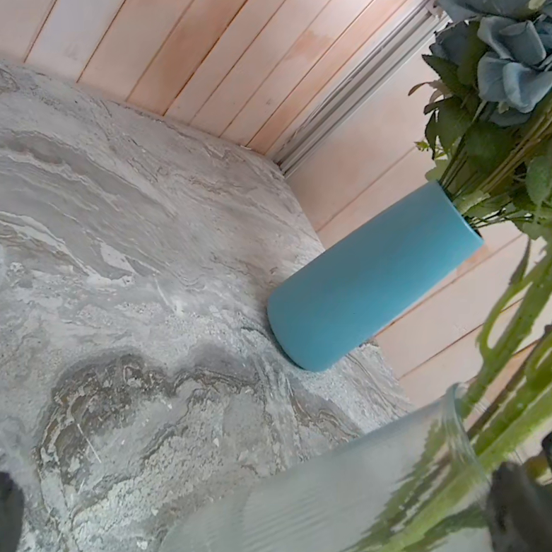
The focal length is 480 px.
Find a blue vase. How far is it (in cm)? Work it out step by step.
Location: (374, 273)
Edges: (281, 344), (457, 212)
Size in pixels = √((457 - 281)² + (344 - 212)²) = 220 px
Physical size ≈ 20.9 cm
Distance = focal length · physical size / size in pixels = 480 · 20.9 / 220 = 45.6 cm
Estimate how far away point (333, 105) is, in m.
0.82
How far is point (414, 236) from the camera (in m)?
0.43
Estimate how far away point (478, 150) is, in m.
0.40
